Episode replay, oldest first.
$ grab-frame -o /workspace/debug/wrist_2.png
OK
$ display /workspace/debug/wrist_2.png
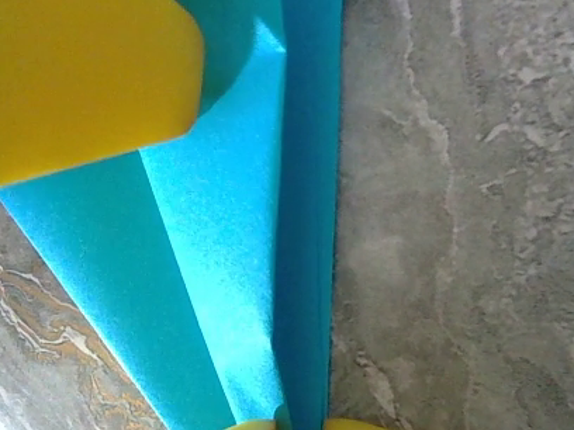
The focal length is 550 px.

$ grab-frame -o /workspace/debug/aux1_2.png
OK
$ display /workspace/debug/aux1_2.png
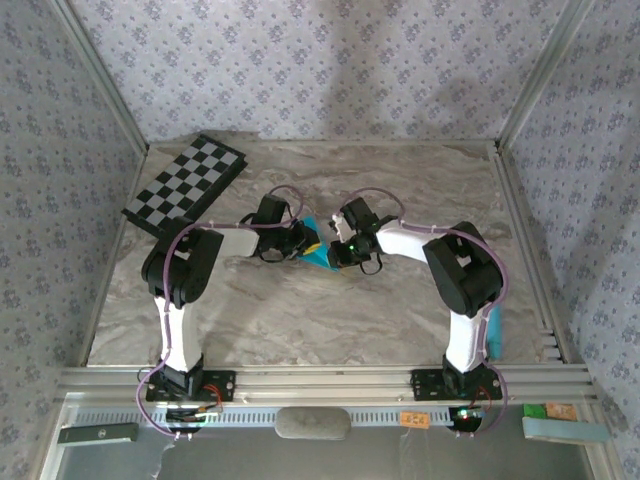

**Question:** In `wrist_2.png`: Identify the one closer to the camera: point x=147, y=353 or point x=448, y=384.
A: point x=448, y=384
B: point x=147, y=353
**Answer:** A

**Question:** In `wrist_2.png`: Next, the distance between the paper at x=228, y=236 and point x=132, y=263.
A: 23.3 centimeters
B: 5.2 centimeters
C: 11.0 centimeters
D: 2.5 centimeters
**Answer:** D

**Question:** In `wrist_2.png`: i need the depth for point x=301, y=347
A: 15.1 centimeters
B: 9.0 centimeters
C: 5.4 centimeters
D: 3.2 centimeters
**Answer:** B

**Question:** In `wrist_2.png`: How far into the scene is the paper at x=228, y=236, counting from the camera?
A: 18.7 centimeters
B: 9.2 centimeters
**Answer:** B

